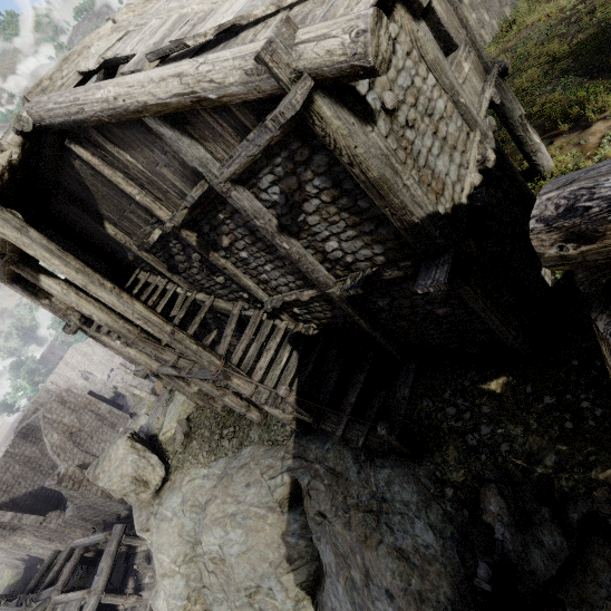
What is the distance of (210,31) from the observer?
486 centimetres

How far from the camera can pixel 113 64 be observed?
22.8ft

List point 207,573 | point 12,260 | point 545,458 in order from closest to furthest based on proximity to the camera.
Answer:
point 545,458 < point 12,260 < point 207,573

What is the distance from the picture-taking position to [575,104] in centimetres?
983

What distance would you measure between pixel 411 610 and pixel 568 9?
60.5 feet

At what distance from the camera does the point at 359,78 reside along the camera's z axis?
12.4 feet

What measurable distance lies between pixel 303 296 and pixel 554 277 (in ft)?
16.5

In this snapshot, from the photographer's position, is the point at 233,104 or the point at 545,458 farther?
the point at 545,458

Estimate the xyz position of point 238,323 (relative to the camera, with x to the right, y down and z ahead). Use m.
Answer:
(-2.14, 0.60, 11.11)

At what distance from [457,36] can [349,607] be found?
10864 millimetres

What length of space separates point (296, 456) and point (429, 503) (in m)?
4.00

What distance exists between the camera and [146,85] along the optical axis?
5058 mm

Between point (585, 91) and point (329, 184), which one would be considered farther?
point (585, 91)

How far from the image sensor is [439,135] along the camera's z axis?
5657mm

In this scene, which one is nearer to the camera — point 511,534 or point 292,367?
point 511,534

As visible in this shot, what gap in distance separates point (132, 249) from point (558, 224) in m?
10.00

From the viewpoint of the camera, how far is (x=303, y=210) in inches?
230

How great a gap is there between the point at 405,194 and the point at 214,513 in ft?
34.4

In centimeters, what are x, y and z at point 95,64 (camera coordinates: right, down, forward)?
(-398, -453, 678)

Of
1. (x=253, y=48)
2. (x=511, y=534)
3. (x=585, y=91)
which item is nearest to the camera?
(x=253, y=48)

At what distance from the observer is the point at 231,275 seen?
338 inches

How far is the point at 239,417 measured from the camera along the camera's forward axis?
486 inches

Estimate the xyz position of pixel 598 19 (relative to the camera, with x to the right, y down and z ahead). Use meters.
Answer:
(8.76, -8.56, 11.38)
